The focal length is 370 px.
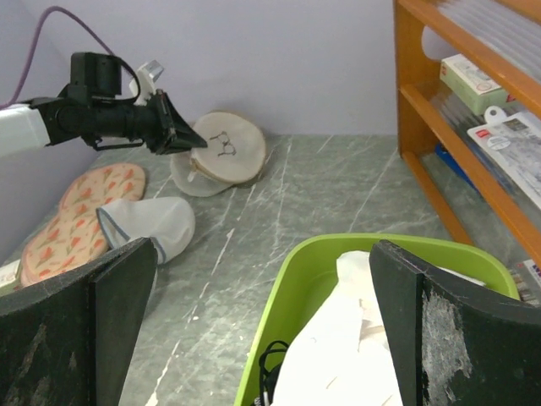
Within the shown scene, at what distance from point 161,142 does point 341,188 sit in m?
0.330

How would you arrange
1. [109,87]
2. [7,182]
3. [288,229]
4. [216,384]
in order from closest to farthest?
[216,384]
[109,87]
[288,229]
[7,182]

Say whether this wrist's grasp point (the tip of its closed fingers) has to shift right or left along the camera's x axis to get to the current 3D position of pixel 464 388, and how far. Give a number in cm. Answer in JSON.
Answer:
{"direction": "right", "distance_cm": 4.3}

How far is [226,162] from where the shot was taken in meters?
0.738

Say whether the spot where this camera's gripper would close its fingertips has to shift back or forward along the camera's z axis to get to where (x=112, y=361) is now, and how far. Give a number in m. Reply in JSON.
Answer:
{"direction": "back", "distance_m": 0.038}

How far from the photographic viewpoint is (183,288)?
616 millimetres

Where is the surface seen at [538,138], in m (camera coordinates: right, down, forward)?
(0.313, -0.076, 0.419)

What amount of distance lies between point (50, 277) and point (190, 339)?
32.2cm

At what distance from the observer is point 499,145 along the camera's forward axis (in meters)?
0.429

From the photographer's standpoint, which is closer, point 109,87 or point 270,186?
point 109,87

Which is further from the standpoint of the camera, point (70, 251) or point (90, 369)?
point (70, 251)

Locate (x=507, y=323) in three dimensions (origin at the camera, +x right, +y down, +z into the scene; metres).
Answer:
(0.040, 0.020, 0.061)

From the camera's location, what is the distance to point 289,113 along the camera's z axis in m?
0.790

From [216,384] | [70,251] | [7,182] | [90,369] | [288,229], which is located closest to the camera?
[90,369]

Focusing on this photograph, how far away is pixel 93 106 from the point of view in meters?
0.538

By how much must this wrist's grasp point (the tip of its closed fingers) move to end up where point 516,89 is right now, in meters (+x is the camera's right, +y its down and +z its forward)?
(0.203, -0.110, 0.141)

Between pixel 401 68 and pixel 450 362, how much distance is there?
21.27 inches

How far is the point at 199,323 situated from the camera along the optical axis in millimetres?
561

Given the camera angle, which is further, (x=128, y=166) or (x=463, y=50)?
(x=128, y=166)

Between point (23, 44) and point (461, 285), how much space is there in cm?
101.8

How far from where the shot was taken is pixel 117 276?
0.114 metres

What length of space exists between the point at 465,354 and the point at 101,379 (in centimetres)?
9.5

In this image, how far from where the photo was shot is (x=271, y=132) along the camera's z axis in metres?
0.846

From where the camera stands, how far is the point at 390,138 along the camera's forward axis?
2.384 feet

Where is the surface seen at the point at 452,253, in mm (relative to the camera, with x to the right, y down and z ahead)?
(224, 62, 446)

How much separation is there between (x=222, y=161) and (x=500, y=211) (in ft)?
1.638

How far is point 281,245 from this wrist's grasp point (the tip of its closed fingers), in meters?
0.474
